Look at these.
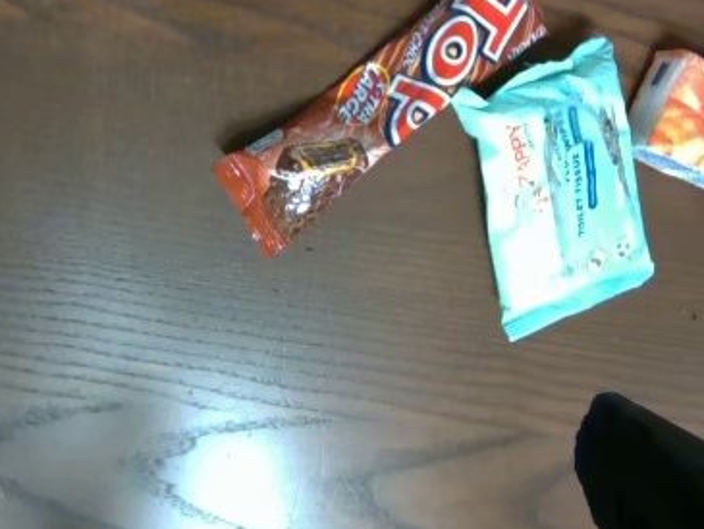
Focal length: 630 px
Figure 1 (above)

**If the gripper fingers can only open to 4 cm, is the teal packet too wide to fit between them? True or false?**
True

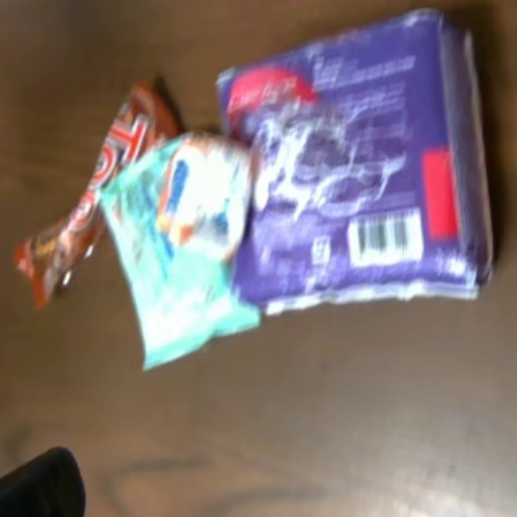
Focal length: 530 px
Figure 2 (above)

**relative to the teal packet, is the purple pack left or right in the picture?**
Right

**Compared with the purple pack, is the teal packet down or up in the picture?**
Down

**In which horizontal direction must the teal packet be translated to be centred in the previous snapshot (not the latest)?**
Left

